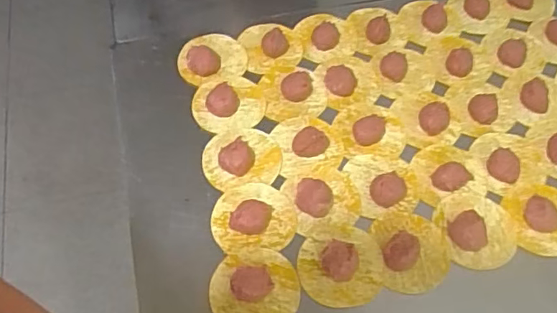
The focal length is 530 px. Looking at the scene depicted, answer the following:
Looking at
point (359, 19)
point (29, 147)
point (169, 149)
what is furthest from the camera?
point (29, 147)

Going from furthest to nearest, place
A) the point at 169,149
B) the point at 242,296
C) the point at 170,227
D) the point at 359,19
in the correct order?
the point at 359,19 → the point at 169,149 → the point at 170,227 → the point at 242,296

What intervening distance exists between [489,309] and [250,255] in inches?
9.18

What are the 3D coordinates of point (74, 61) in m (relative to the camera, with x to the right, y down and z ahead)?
(-0.625, -0.291, 1.634)

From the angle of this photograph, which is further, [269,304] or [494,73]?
[494,73]

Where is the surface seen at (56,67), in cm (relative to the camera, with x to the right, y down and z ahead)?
(-68.2, -27.2, 163.8)

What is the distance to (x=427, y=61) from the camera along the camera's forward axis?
655 millimetres

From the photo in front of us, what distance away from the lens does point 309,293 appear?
1.655 ft

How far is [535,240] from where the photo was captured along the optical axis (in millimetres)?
535

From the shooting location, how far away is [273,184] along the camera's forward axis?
56.3 cm

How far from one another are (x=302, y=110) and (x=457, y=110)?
0.18 meters

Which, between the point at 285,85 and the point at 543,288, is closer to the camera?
the point at 543,288

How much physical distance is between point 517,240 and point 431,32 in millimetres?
286

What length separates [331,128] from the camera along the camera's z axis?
60.4 centimetres

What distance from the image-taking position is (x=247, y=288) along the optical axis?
484 millimetres

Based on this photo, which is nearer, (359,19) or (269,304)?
(269,304)

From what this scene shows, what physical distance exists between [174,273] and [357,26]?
38.0 cm

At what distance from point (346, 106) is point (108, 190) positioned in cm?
97.9

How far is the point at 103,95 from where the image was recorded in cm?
156.4

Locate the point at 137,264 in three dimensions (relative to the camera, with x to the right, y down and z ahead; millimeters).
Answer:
(-135, 103, 509)

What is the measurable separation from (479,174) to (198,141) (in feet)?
1.02

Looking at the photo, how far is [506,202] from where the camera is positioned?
557 mm

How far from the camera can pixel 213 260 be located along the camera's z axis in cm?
51.9
